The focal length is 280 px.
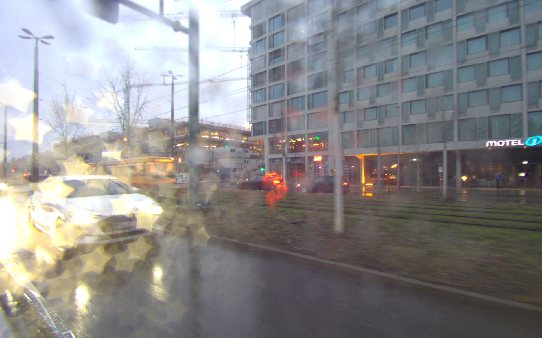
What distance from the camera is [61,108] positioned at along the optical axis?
18.9 m

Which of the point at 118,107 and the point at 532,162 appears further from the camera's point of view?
the point at 532,162

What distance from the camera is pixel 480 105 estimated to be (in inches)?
1175

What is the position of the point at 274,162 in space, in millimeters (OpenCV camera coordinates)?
(1383, -954, 50959)

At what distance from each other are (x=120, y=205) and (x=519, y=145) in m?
35.4

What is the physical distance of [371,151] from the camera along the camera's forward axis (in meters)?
37.0

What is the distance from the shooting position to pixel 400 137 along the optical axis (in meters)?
34.8

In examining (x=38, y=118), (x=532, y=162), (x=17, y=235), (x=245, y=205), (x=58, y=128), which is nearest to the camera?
(x=17, y=235)

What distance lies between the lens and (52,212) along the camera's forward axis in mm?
5719

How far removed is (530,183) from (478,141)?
6.30 m

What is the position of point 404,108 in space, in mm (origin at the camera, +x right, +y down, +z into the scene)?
(16880, -7186, 34655)

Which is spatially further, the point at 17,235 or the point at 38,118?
the point at 38,118

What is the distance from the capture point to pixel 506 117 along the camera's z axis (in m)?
28.4

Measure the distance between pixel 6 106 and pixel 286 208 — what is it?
177ft

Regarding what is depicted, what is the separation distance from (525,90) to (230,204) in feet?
105

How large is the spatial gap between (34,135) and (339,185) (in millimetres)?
23830

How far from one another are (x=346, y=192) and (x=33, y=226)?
18.1 m

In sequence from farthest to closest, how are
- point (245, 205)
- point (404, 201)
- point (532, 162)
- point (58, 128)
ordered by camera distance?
point (532, 162), point (58, 128), point (404, 201), point (245, 205)

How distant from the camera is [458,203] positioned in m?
12.8

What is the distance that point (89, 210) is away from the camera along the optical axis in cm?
576

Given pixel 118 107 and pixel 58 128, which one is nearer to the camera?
pixel 118 107

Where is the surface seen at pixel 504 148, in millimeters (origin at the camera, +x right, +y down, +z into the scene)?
(25270, -1979, 29925)

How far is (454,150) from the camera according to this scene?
3120 cm
